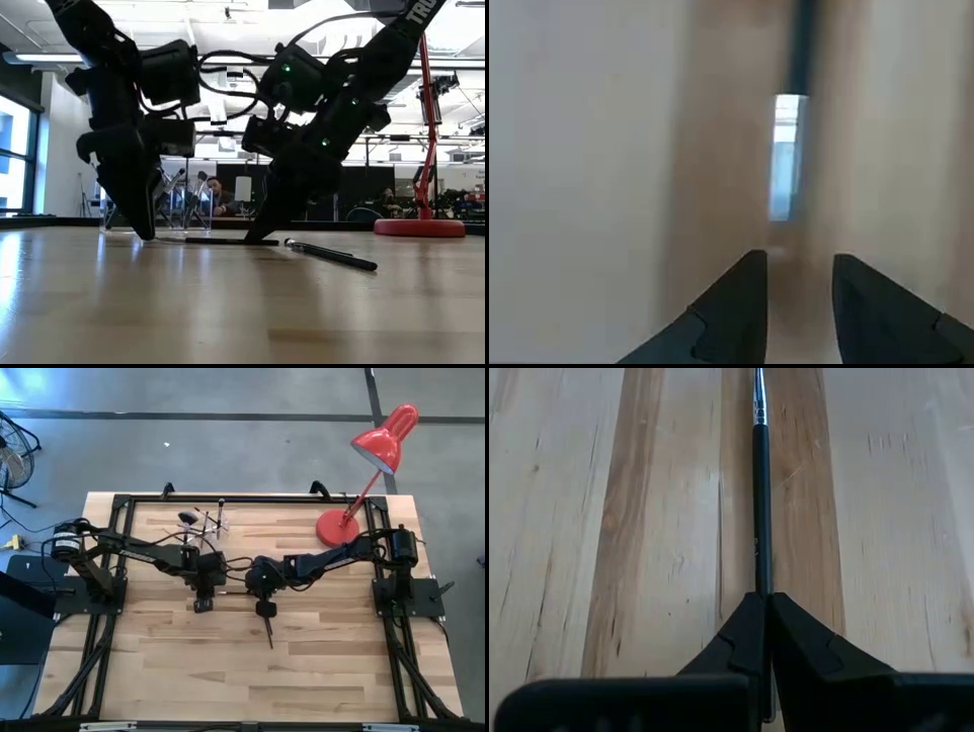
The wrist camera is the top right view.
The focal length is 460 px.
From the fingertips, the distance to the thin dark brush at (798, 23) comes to 6 centimetres.
